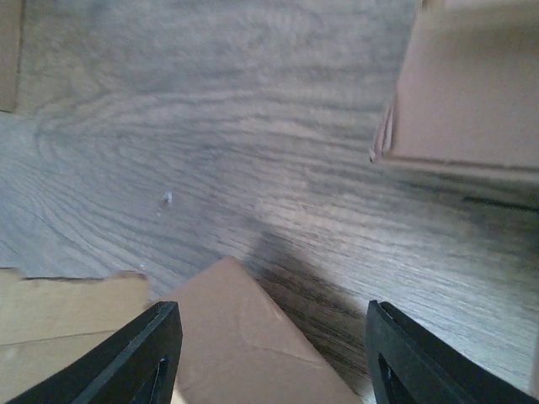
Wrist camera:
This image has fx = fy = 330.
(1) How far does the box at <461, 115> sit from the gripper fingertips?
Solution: Close to 9.1 cm.
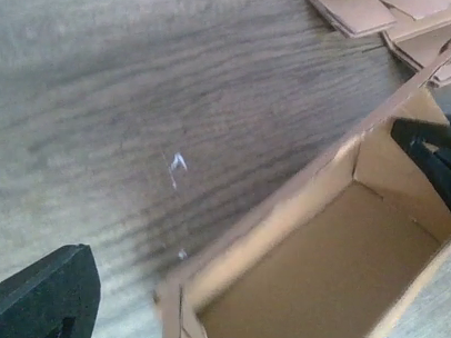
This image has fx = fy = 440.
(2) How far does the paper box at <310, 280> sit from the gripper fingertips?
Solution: Close to 21.6 cm.
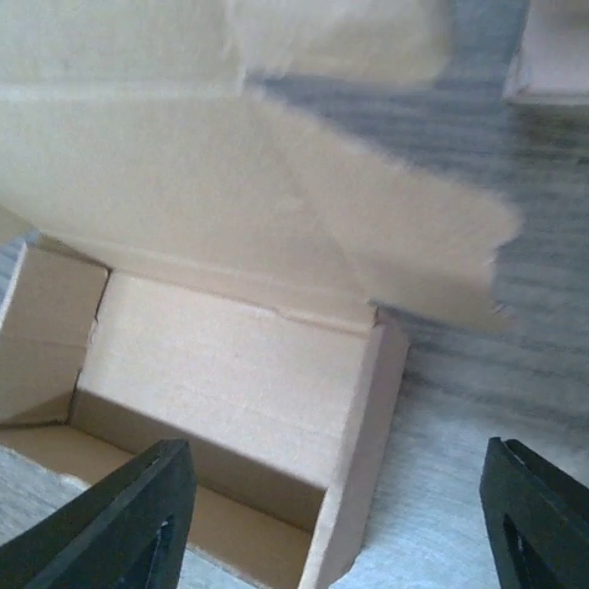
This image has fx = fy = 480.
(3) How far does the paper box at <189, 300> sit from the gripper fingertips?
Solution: Close to 17.5 cm.
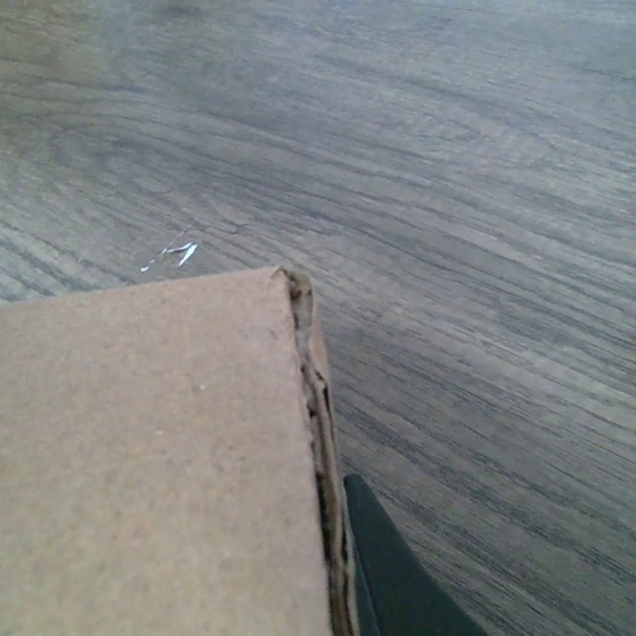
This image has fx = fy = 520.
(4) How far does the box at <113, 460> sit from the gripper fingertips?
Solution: Close to 5.9 cm.
